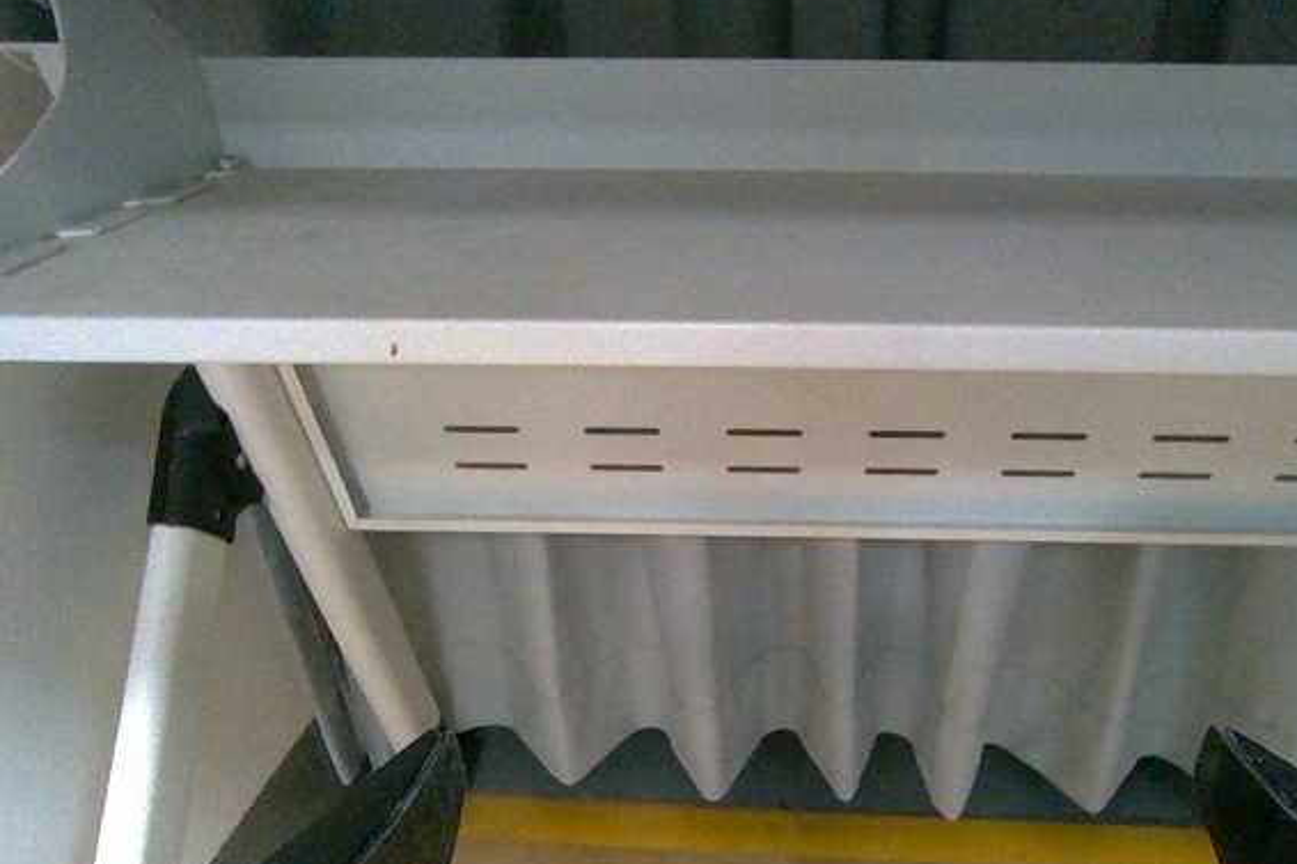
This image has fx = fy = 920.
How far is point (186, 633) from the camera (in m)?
0.504
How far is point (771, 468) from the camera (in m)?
0.611
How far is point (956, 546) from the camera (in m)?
0.673
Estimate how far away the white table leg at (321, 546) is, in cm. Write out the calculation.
Real size ≈ 3.9 cm
Edges: (294, 560), (352, 531)
Size in pixels = √((352 − 294)² + (560 − 531)²) = 65 px
Depth = focal length × real size / size in pixels = 920 × 3.9 / 65 = 55.2 cm
